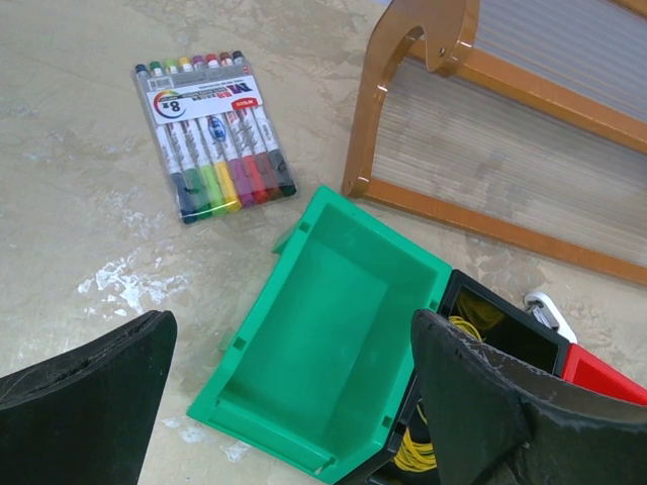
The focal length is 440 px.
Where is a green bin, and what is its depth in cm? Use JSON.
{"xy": [302, 393], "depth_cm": 35.3}
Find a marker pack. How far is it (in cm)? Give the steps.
Position in the image: (225, 164)
Edges: (158, 148), (265, 113)
Size in the image = sqrt((265 - 158)^2 + (148 - 113)^2) = 113 px
Real size ≈ 9.6 cm
Depth = focal length * real size / size in the image = 440 * 9.6 / 113 = 37.4 cm
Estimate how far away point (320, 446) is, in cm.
31.2
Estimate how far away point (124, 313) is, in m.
0.33
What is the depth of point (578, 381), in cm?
35.8
